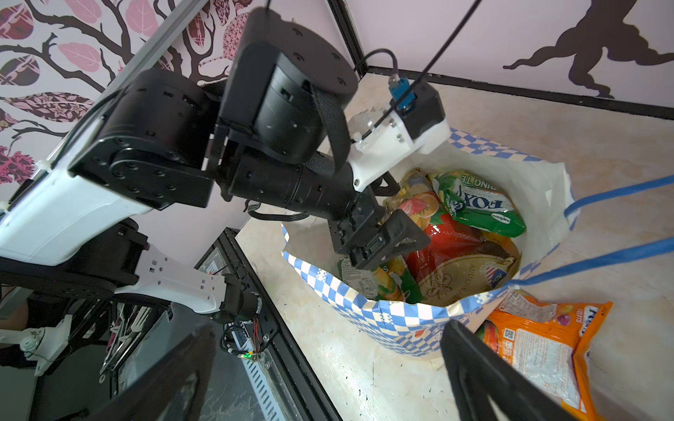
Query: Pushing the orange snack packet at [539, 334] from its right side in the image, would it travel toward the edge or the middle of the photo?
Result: The middle
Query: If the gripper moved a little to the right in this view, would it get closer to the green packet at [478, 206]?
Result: Yes
